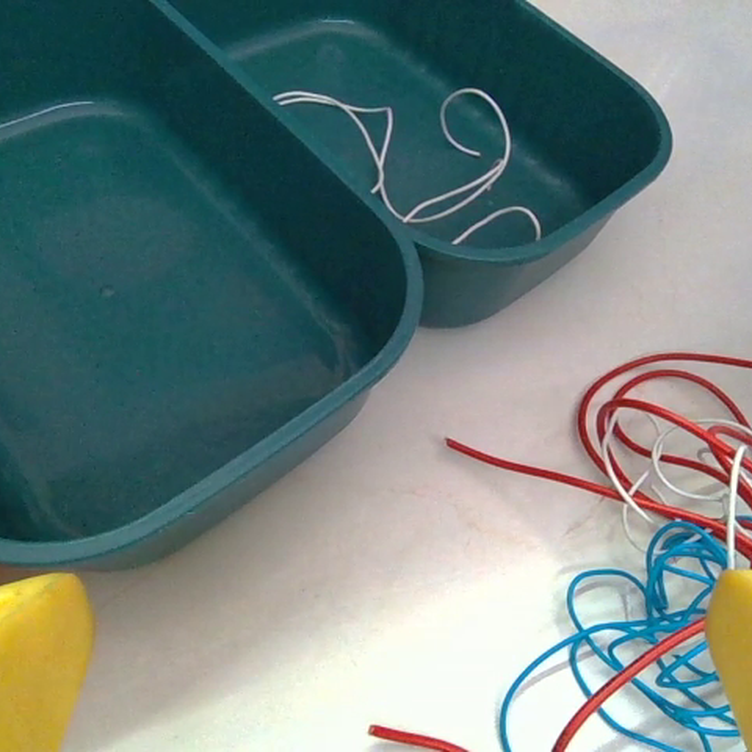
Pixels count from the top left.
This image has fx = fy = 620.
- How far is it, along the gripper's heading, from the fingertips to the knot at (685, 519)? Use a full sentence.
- In the gripper's forward direction, the gap from the tips to the knot at (685, 519) measures 0.124 m.
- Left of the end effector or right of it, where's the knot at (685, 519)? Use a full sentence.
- To reach the knot at (685, 519), the hand has to go right.
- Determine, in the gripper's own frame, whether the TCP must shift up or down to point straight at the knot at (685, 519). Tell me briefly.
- The gripper should go down.
